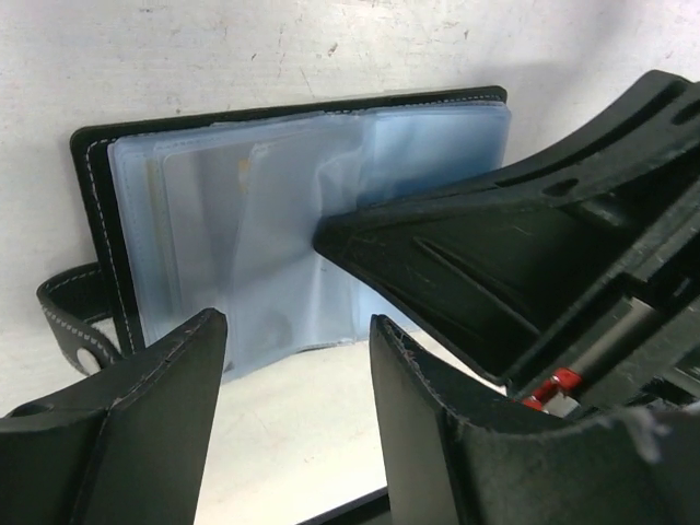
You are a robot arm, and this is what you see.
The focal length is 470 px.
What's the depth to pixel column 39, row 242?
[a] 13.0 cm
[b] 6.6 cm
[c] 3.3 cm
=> a
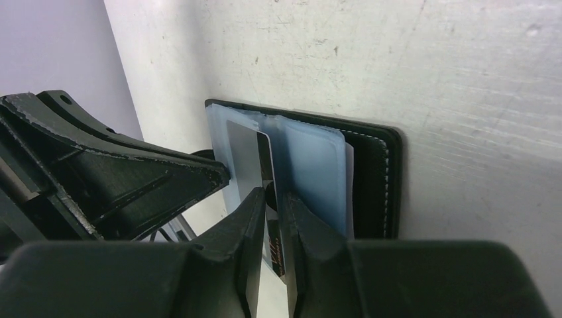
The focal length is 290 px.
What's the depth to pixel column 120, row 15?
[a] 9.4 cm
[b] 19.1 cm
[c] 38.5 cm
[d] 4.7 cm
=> c
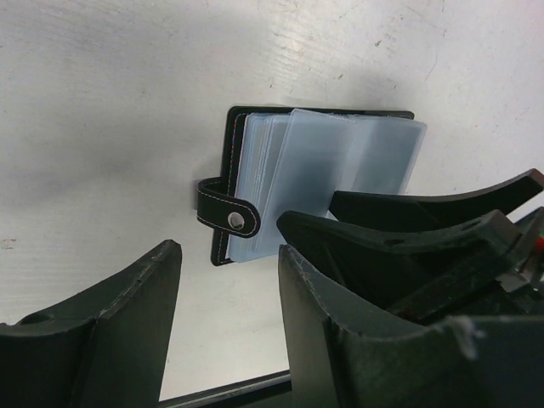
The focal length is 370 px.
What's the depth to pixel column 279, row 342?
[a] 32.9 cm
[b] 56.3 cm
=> a
